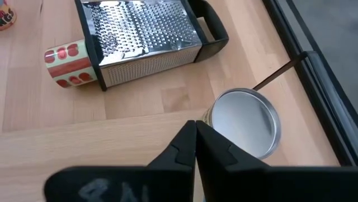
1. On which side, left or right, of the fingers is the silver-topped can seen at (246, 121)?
I'm going with right.
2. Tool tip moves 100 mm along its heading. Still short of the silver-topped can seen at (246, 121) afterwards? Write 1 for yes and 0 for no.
0
